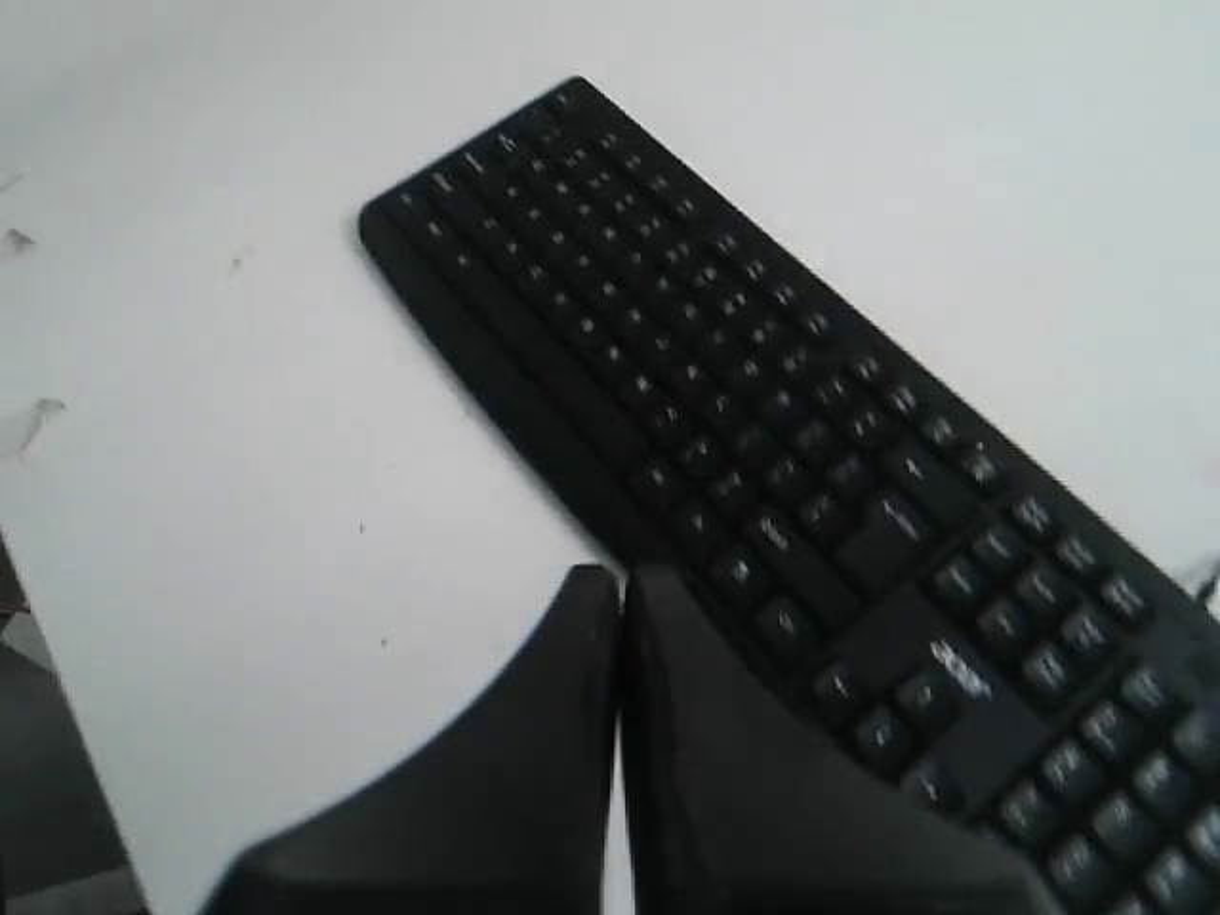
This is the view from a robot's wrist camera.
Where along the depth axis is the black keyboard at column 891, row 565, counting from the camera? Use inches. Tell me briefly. Depth: 13.4 inches.
